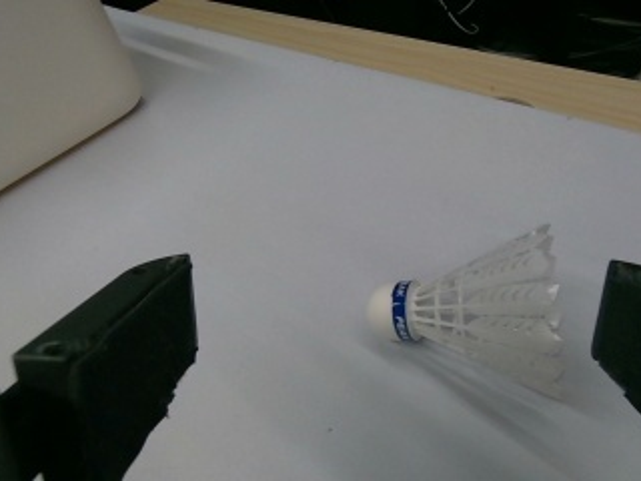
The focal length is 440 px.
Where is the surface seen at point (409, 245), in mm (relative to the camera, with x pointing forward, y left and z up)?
(232, -48, -3)

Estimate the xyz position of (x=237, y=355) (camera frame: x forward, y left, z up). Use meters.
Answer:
(0.210, 0.039, -0.055)

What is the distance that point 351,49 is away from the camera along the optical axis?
16.81 inches

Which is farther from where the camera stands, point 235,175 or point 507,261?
point 235,175

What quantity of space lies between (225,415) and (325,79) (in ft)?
0.890

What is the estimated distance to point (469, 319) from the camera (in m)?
0.157

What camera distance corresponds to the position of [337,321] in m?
0.210

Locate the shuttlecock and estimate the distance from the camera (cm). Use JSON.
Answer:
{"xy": [477, 305], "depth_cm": 15.5}

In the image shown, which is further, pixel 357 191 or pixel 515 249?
pixel 357 191

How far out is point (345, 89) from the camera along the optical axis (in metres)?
0.344

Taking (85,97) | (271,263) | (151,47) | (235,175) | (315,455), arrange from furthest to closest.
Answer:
(151,47), (85,97), (235,175), (271,263), (315,455)

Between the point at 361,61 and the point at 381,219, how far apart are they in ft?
0.736

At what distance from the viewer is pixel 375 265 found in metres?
0.228

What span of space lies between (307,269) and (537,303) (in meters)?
0.123

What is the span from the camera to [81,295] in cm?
25.5

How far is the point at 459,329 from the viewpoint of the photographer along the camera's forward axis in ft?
0.527

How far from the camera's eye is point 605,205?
0.223 meters

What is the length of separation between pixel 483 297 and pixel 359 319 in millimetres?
70
